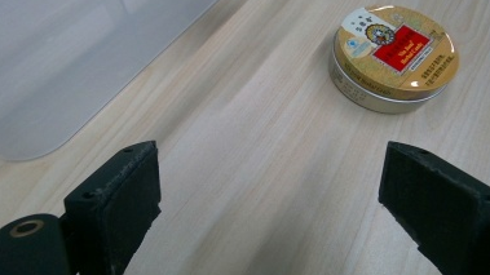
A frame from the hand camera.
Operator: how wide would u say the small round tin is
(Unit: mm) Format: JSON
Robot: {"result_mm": 66}
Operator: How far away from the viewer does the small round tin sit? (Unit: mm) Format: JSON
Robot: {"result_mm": 160}
